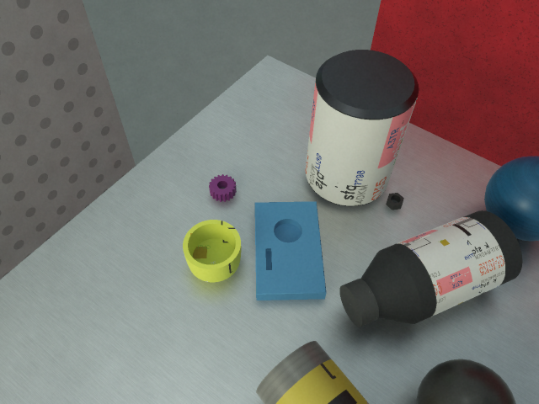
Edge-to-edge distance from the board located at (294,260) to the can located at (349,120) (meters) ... 0.010
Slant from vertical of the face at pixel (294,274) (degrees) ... 90
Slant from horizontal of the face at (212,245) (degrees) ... 0
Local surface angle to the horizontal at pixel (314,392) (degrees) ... 5
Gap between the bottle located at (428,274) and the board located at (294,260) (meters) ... 0.014
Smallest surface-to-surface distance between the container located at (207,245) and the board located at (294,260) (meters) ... 0.011
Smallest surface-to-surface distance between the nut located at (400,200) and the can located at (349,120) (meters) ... 0.005
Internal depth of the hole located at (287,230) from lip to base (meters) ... 0.007
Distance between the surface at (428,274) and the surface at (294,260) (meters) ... 0.101
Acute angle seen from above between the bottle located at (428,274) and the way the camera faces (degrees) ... 65
